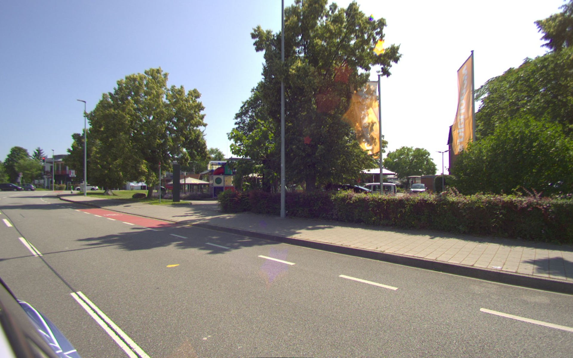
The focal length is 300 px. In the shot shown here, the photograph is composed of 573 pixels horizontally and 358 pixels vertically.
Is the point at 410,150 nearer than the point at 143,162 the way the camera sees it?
No

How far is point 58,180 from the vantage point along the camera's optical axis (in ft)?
246

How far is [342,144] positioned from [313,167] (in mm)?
2339

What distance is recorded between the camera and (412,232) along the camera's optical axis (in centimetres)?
823

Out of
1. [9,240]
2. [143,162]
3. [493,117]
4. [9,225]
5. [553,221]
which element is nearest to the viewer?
[553,221]

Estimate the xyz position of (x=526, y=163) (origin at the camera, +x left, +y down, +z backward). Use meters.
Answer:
(-6.69, -0.40, -8.14)

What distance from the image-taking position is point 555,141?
8.13 meters

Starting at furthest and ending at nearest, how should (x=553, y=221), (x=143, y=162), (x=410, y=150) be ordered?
(x=410, y=150), (x=143, y=162), (x=553, y=221)

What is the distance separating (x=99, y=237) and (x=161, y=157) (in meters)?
17.1

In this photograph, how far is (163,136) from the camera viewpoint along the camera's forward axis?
24.5 metres

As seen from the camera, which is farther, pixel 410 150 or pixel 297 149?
pixel 410 150

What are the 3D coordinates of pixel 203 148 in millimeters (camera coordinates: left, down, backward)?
(6456, -2373, -24623)

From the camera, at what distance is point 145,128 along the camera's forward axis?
26.5 metres

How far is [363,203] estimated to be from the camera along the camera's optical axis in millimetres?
9674

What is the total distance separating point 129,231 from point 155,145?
13693mm

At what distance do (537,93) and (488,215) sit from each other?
32.0ft

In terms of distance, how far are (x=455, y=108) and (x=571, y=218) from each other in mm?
7129

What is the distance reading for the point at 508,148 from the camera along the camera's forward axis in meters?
8.40

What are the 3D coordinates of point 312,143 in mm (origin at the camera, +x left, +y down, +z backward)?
(-1205, -1371, -11974)

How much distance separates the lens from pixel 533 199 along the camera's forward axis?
22.4ft

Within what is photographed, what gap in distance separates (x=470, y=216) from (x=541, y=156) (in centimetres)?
288

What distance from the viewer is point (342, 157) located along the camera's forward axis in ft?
45.8

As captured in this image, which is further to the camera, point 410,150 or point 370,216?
point 410,150
